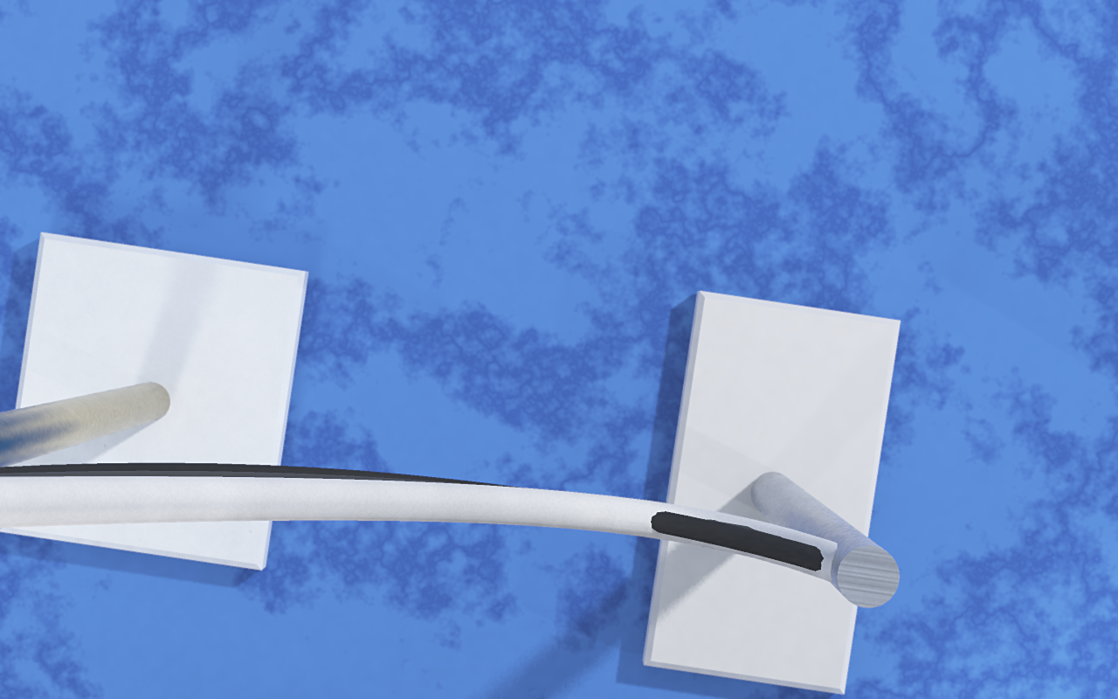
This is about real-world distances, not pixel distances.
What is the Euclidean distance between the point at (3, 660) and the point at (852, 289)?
Around 12.4 inches.
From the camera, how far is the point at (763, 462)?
Around 31.7 inches.
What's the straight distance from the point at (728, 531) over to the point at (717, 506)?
Around 7.6 inches.
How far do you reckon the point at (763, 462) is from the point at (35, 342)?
Around 9.6 inches.
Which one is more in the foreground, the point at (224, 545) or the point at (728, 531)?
The point at (728, 531).
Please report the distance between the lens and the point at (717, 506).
Around 31.8 inches.
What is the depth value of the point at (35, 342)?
Around 31.7 inches.
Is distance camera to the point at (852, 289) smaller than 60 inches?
Yes.
